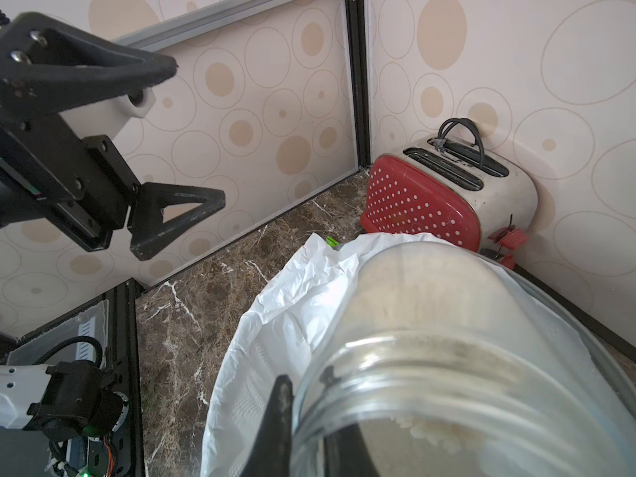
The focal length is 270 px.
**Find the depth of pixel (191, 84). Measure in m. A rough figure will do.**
0.52 m

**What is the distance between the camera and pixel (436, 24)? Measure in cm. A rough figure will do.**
47 cm

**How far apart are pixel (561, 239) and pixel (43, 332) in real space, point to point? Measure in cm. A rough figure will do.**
110 cm

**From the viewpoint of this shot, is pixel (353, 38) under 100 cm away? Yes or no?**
yes

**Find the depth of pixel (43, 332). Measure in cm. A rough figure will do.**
62 cm

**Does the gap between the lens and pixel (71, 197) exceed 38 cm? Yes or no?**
no

